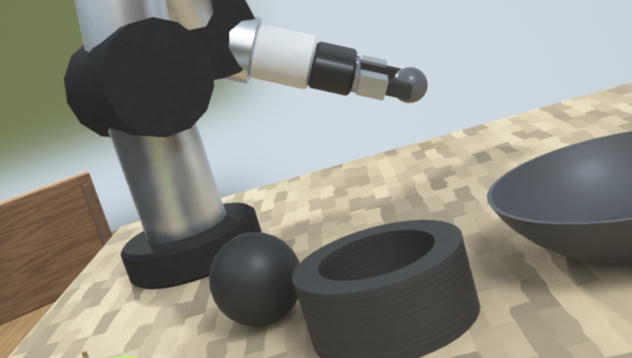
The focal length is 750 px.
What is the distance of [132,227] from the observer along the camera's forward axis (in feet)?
3.16

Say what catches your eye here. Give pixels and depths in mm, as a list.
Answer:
- ball [415,81]: 868 mm

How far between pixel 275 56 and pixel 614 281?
505 mm

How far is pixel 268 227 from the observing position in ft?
2.56

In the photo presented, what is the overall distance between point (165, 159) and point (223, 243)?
9.3 centimetres

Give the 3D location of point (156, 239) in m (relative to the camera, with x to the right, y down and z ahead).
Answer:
(-0.150, 0.057, 0.703)

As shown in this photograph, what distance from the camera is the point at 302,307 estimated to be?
1.516 ft

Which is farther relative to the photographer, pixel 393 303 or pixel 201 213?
pixel 201 213

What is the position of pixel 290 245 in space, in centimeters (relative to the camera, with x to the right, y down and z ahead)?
(-2.4, 6.2, 69.9)

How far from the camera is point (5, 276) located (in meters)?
1.87

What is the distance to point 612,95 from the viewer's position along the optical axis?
35.76 inches

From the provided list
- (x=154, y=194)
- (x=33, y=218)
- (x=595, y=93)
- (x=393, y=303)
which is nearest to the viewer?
(x=393, y=303)

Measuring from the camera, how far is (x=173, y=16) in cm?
79.6

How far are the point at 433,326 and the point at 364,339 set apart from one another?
0.04 metres

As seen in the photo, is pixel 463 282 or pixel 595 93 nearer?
pixel 463 282

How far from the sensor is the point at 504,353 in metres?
0.41

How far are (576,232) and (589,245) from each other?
0.01 meters

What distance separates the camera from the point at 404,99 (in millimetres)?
861
